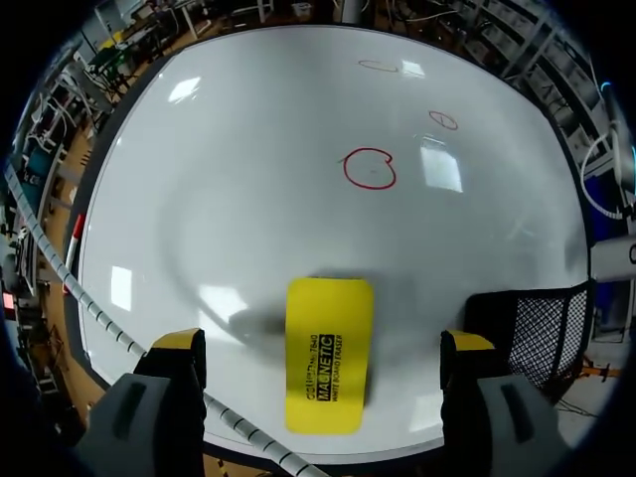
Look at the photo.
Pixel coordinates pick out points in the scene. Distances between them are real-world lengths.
Q1. I'd like to know the distance between the spot at pixel 329,83 and the spot at pixel 380,239.
A1. 17.3 cm.

Q2. I'd like to know the distance between the spot at pixel 406,250 and the spot at pixel 466,213.
A2. 7.3 cm.

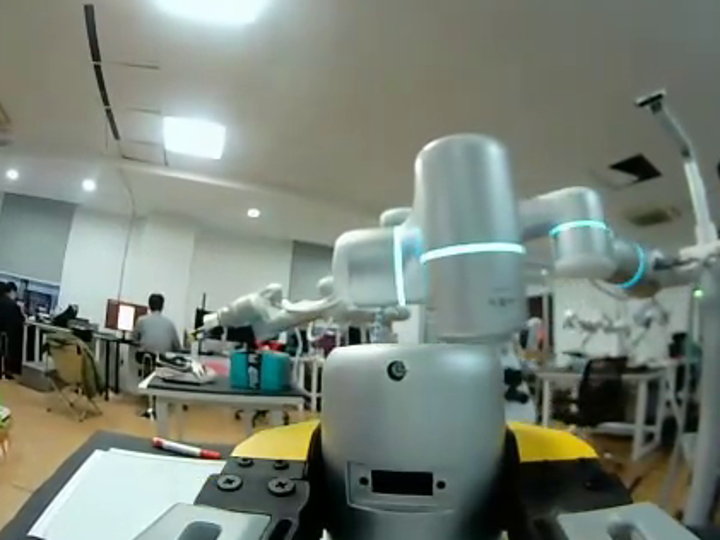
Q3. I'd like to know the distance between the spot at pixel 519,404 and the spot at pixel 594,325.
A3. 374.8 cm.

Q4. I'd like to know the distance between the spot at pixel 306,219 and the spot at pixel 383,106.
A4. 246.0 cm.

